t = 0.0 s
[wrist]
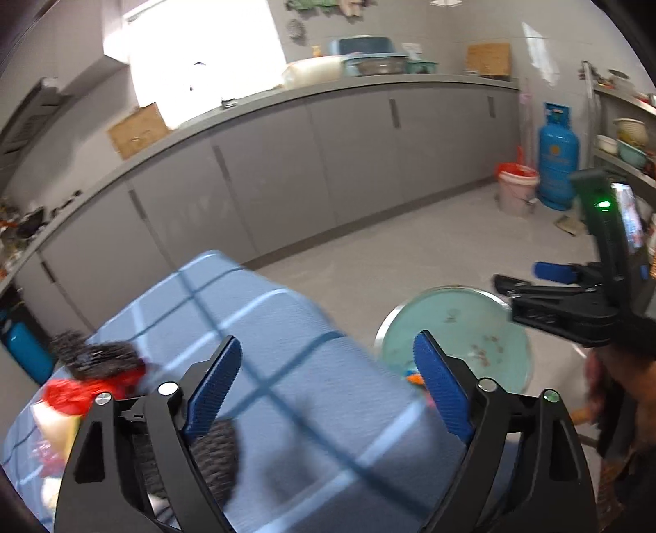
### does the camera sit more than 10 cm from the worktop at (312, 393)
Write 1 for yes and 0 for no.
1

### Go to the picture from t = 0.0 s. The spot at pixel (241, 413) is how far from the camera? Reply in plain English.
Around 18.3 cm.

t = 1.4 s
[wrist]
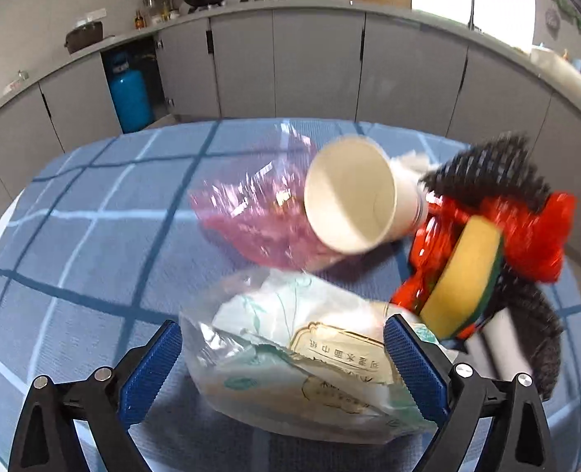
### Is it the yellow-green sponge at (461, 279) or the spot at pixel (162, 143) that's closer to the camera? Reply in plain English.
The yellow-green sponge at (461, 279) is nearer.

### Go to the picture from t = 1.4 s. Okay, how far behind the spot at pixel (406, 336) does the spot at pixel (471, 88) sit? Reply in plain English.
Close to 62.4 cm.

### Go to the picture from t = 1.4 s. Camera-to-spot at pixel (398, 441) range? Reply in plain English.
10.3 cm, roughly.

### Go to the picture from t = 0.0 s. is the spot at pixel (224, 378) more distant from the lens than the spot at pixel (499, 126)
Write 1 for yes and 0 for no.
0

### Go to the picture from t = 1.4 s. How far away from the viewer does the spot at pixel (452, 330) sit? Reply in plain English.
It's about 11.9 cm away.

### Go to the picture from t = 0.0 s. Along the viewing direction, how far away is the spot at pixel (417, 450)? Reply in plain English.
Roughly 12.7 cm.

